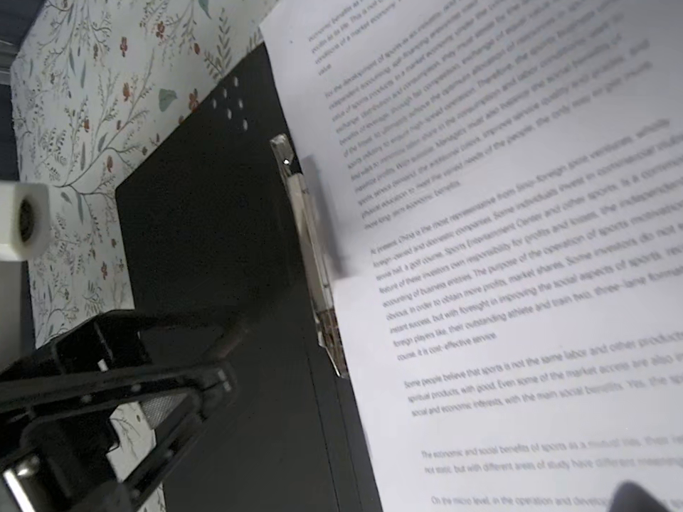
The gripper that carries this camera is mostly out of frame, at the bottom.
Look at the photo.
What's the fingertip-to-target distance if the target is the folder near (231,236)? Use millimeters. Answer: 266
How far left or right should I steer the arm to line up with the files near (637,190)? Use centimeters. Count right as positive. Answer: 9.5
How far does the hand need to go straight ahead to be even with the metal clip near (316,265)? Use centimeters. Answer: 18.3
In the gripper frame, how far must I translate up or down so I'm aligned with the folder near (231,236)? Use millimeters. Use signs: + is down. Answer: 63
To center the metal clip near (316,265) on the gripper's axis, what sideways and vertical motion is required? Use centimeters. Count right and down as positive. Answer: -2.9, 5.3
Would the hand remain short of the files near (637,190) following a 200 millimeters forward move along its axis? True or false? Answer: false
